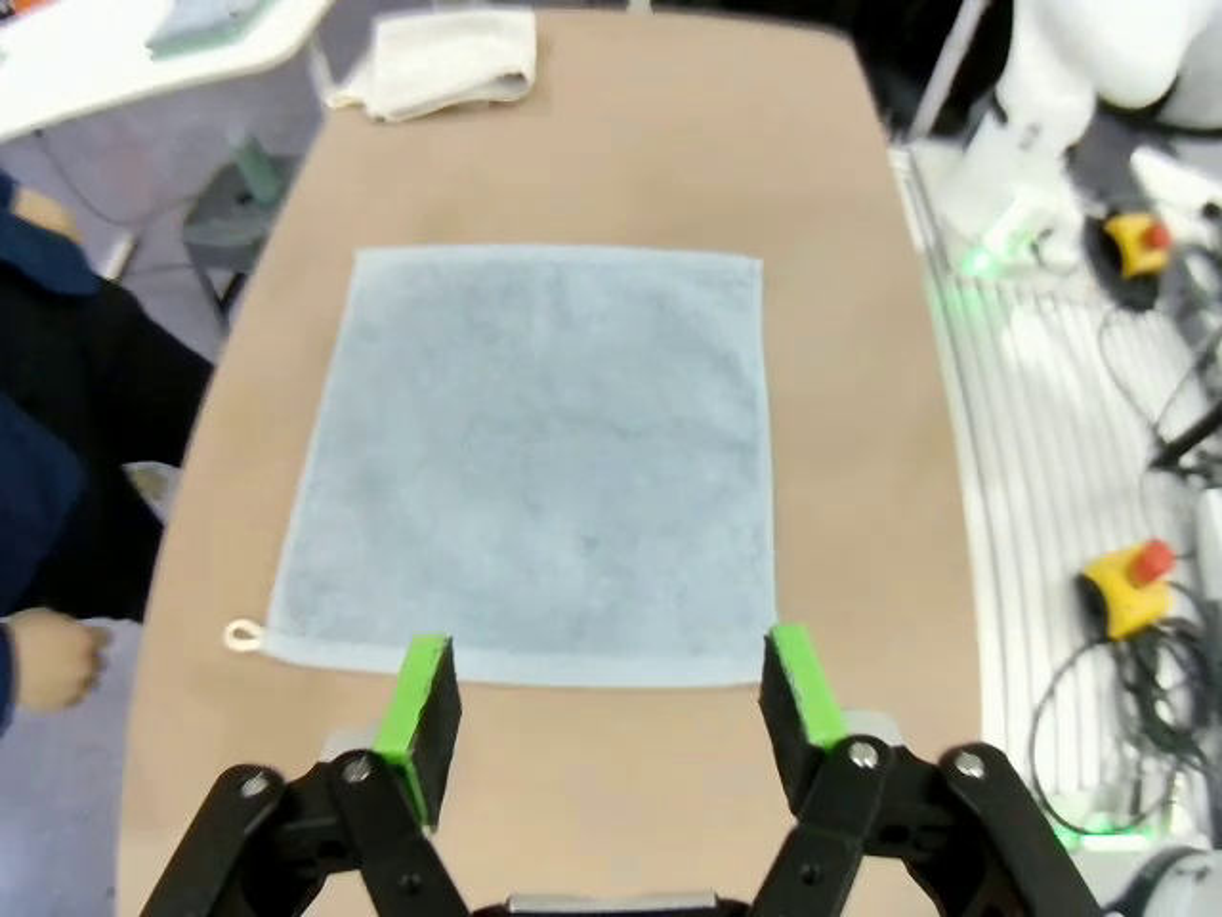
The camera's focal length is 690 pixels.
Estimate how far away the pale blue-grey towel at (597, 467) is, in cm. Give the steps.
True size ≈ 33.7 cm
Opposite edges: (307, 454), (771, 475)
Size in the image = sqrt((771 - 307)^2 + (475 - 454)^2) = 464 px
Depth = focal length * true size / size in the image = 690 * 33.7 / 464 = 50.1 cm
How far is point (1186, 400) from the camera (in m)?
0.68
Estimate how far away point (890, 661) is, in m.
0.42
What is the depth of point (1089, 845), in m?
0.45
